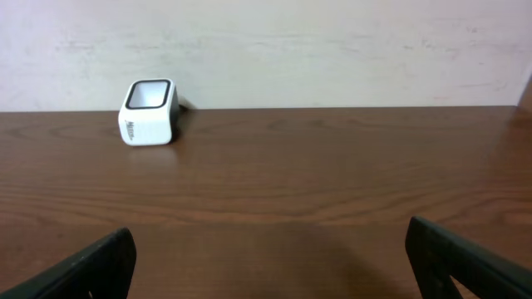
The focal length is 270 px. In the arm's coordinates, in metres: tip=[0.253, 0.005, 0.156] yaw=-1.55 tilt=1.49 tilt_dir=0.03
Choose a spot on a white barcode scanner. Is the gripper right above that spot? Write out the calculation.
White barcode scanner: pixel (148, 112)
Spot straight below the gripper: below the picture
Error right in the picture ≈ -0.202 m
Error up in the picture ≈ 0.361 m
Picture right, in the arm's axes = (cos(yaw), sin(yaw)) = (cos(-1.55), sin(-1.55)) = (0.021, -1.000)
Picture up, in the arm's axes = (-sin(yaw), cos(yaw)) = (1.000, 0.021)
Move = error right × picture right + error up × picture up = -0.202 × (0.021, -1.000) + 0.361 × (1.000, 0.021) = (0.357, 0.210) m
Target = tip + move = (0.253, 0.005) + (0.357, 0.210) = (0.610, 0.215) m
Distance to move = √(0.357² + 0.210²) = 0.414 m
Lined up (within 0.02 m)? 0.414 ≥ 0.02, so no
